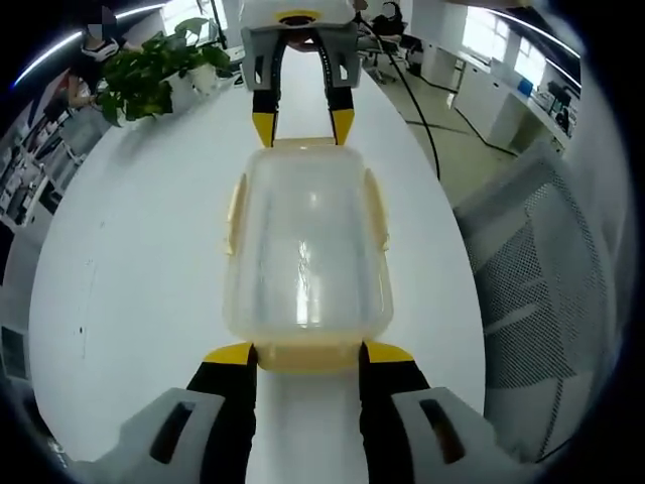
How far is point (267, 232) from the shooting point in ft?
0.63

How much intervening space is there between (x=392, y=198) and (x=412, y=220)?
0.127 feet

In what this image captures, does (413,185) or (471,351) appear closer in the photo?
(471,351)

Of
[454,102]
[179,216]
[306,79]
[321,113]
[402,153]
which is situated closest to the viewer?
[179,216]

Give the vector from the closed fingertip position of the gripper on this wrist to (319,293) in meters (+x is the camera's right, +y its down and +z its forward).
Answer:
(0.004, -0.010, 0.047)

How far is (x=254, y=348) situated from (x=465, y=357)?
0.21 metres

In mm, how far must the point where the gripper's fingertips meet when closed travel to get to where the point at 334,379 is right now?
81

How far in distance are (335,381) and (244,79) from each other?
0.28m

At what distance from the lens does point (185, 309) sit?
193 millimetres

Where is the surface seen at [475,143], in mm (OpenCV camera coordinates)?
(1644, -1047, 1600)

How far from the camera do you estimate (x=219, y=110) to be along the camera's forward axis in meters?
0.39

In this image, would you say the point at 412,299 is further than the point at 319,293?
Yes

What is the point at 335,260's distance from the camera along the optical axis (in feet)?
0.60

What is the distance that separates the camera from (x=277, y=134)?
32.3 centimetres

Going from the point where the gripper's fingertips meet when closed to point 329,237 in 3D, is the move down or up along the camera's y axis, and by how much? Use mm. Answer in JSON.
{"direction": "up", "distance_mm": 56}

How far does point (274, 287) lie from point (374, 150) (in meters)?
0.25

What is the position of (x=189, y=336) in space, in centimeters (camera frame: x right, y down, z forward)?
(-13.4, 9.7, 17.9)

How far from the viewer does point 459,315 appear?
0.18m

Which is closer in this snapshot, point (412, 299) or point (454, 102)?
point (412, 299)

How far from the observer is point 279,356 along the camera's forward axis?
0.11 metres

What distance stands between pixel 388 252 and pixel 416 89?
10.437 feet

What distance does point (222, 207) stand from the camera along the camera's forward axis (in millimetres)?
253

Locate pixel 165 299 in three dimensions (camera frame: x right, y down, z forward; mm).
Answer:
(-178, 66, 197)

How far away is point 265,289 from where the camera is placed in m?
0.17

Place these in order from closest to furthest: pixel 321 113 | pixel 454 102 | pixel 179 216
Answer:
1. pixel 179 216
2. pixel 321 113
3. pixel 454 102

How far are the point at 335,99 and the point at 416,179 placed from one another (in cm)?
17.0

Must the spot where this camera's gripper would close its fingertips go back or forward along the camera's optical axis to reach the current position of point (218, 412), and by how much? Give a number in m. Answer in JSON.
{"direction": "back", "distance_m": 0.078}
